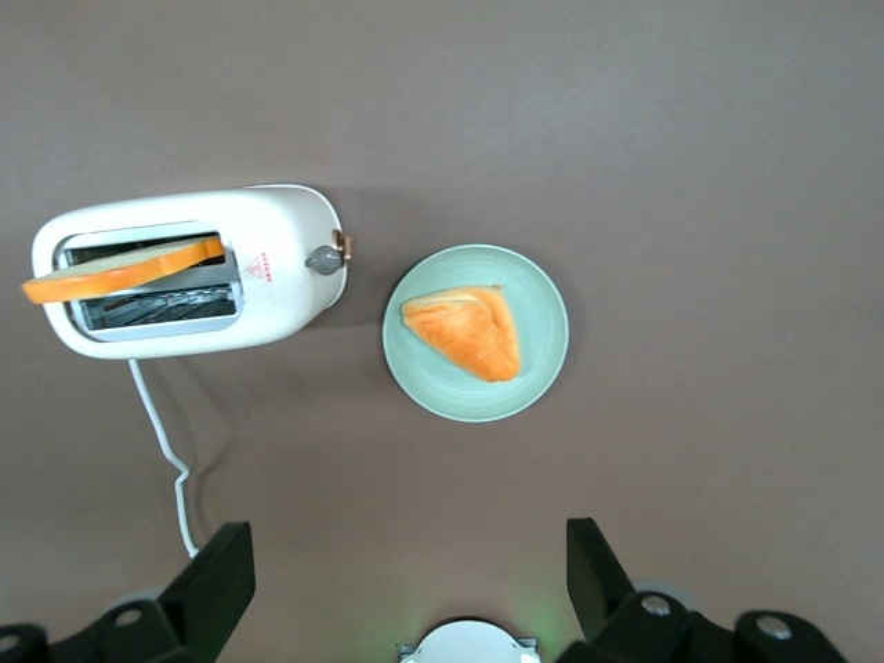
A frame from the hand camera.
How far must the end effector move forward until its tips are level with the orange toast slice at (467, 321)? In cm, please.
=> 39.6 cm or so.
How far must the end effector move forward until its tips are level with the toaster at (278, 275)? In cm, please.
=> 27.5 cm or so.
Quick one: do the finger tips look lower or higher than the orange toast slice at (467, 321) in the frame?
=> In the frame, the finger tips appear lower than the orange toast slice at (467, 321).
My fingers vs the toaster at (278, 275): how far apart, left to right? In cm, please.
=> Close to 12.6 cm left.
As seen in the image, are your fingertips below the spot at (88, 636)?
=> No.
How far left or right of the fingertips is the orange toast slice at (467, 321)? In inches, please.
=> Looks like 1.1 in right.
